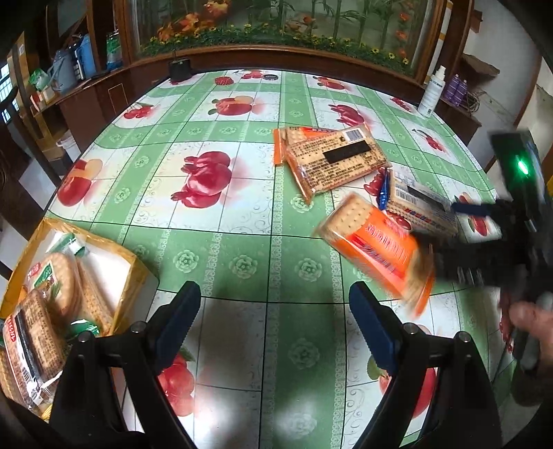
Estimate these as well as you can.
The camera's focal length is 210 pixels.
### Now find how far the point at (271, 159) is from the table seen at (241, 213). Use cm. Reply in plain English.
roughly 8cm

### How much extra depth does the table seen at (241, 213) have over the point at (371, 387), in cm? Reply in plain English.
8cm behind.

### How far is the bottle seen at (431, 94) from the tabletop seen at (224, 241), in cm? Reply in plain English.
62cm

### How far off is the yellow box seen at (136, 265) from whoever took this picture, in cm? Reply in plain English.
Roughly 11cm.

